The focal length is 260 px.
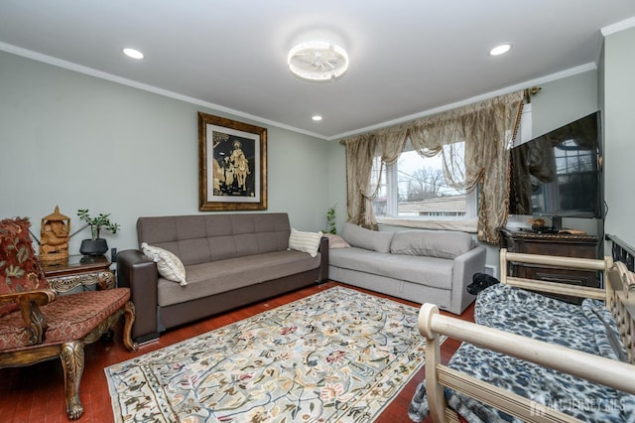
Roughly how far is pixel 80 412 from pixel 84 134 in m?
2.37

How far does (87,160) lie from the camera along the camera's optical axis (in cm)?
251

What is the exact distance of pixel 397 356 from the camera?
1.86 m

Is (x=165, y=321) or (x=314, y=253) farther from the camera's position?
(x=314, y=253)

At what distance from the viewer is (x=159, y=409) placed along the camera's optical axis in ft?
4.56

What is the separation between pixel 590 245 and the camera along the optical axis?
2055mm

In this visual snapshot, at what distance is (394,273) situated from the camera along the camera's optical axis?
3.03 meters

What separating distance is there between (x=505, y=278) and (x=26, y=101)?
403 cm

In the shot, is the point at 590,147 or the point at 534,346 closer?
the point at 534,346

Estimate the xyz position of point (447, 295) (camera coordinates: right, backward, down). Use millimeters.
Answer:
(1350, -2645, 868)

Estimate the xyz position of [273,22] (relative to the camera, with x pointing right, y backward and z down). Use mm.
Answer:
(-321, -1855, -1372)

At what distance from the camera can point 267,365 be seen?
177cm

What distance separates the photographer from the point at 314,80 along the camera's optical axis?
2.21m

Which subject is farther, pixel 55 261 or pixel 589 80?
pixel 589 80

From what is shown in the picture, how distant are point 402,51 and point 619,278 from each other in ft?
6.86

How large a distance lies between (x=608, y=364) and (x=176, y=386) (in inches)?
76.9

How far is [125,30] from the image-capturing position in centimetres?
193

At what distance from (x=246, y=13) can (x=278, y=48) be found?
1.35 feet

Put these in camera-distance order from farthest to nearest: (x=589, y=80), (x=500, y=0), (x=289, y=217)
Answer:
(x=289, y=217), (x=589, y=80), (x=500, y=0)

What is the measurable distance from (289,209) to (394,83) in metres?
2.43

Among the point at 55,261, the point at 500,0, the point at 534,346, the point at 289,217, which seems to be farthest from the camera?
the point at 289,217

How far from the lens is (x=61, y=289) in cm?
186

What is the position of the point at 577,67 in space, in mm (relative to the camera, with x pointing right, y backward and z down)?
(2570, -2521, -1424)
